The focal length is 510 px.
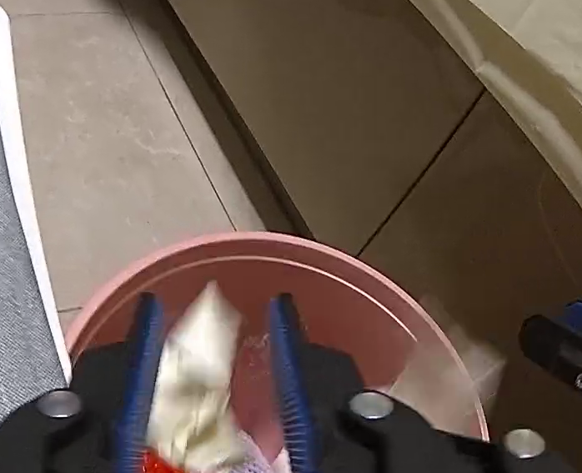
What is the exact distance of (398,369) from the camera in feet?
1.11

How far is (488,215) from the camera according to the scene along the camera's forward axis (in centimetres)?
38.4

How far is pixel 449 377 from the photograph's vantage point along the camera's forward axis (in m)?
0.31

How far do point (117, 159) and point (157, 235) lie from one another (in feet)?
0.44

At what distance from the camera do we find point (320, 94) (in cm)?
52.5

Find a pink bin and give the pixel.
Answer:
(132, 286)

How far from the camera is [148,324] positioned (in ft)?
0.35

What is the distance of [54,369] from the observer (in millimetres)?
170

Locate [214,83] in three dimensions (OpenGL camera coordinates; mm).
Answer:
(-125, 256, -823)

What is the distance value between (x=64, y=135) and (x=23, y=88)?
4.78 inches

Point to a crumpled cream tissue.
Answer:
(196, 387)

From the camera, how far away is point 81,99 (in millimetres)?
711

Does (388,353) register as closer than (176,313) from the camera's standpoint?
No

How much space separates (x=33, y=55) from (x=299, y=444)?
837 mm

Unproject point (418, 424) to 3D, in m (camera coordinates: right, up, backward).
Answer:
(0.022, -0.031, -0.079)

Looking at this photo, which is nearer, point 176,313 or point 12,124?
point 12,124

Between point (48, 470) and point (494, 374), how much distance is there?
403mm

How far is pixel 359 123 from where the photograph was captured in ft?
1.59

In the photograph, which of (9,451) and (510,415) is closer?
(9,451)
